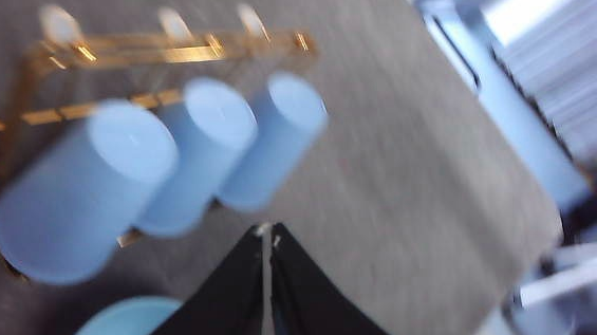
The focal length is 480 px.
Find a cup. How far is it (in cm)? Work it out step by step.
Pixel: (60, 217)
Edge pixels: (13, 264), (164, 126)
Apparent size = √((164 - 13)² + (264 - 126)²) = 205 px
Real size ≈ 12.9 cm
Distance = focal length × real size / apparent size = 480 × 12.9 / 205 = 30.2 cm
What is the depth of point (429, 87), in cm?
85.9
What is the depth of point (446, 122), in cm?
82.5
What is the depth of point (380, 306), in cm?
51.9
